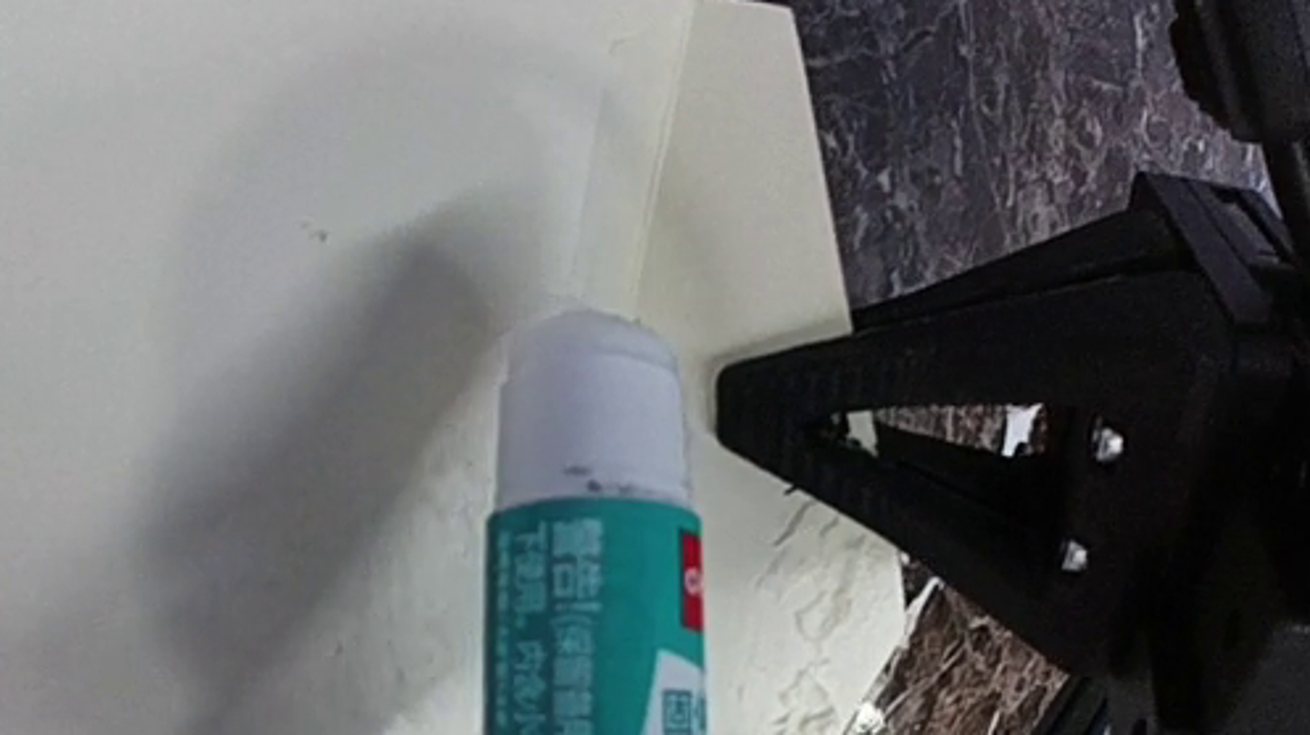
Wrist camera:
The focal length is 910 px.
Query: Before the grasp: does the white cap located at (589, 404) fit within a 4 centimeters grip aperture?
Result: Yes.
Query: Where along the depth axis is the white cap located at (589, 404), counting from the camera (centimeters)?
Result: 8.8
